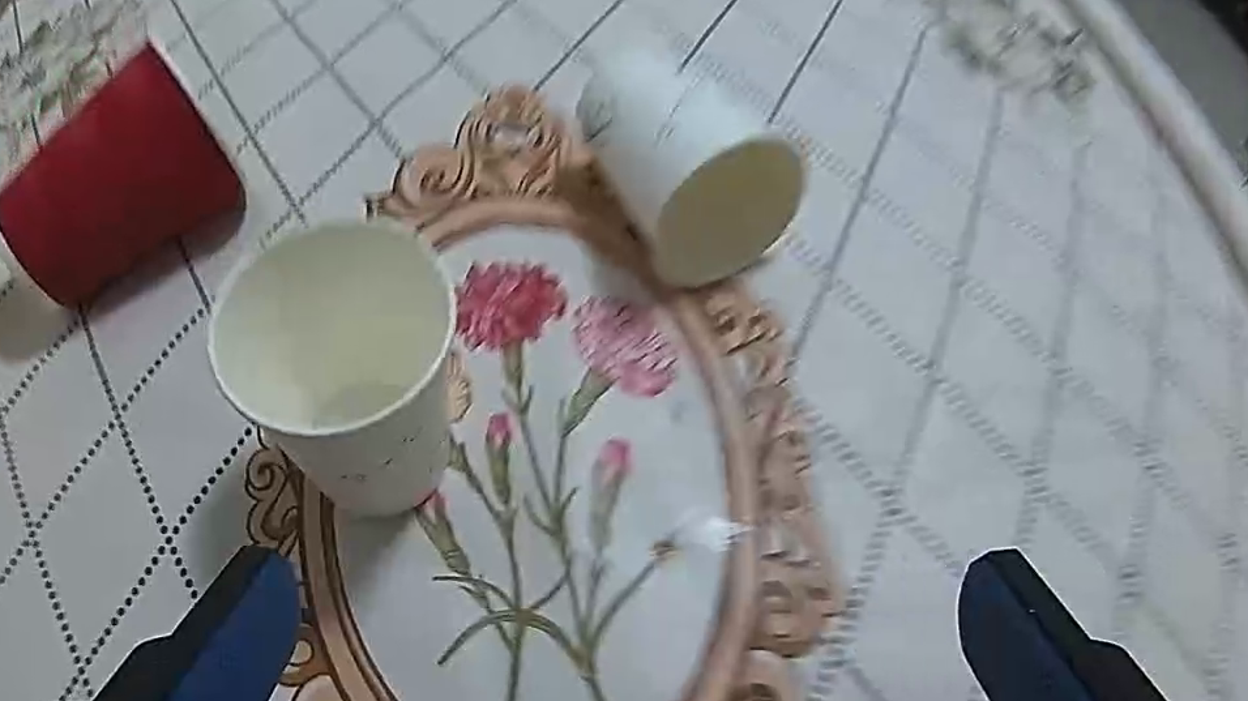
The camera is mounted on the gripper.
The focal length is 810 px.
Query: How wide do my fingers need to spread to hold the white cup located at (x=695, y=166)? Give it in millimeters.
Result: about 65 mm
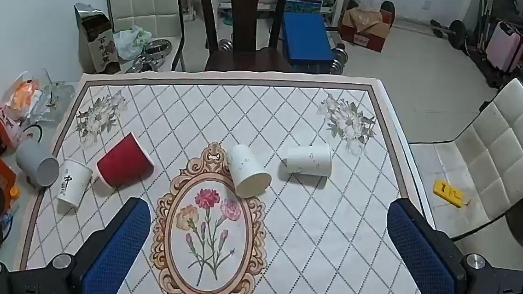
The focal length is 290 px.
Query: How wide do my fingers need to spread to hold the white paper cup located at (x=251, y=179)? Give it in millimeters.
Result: about 60 mm
